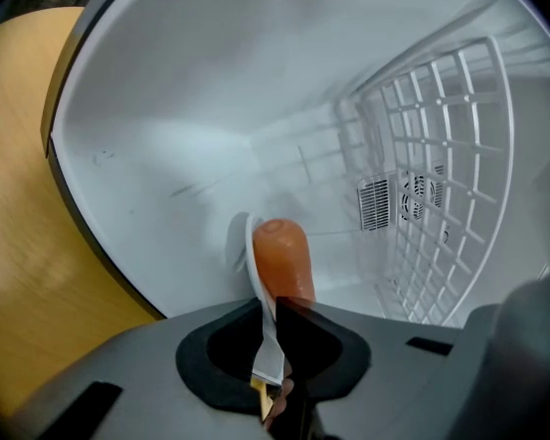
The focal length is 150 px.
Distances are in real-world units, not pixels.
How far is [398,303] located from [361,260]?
0.379ft

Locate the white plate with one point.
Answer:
(249,255)

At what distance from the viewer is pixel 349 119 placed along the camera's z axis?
6.90 inches

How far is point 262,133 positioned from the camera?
7.72 inches

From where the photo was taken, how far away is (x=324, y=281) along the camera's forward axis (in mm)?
315

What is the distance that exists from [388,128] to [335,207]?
0.145 m

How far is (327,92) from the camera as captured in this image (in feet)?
0.446

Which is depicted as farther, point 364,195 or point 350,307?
point 350,307

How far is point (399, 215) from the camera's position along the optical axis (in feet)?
0.725

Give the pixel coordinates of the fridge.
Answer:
[198, 90]

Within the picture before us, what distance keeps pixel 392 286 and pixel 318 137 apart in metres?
0.323

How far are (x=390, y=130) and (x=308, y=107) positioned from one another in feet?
0.405

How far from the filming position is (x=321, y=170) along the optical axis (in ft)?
0.699

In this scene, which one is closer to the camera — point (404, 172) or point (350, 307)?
point (404, 172)

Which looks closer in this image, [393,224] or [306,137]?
[306,137]

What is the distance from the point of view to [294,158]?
8.23 inches

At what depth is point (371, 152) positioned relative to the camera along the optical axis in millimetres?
192

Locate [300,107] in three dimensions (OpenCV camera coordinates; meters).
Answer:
(0.034, -0.144, 0.165)

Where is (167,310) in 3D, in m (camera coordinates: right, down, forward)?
(-0.056, 0.047, 0.061)
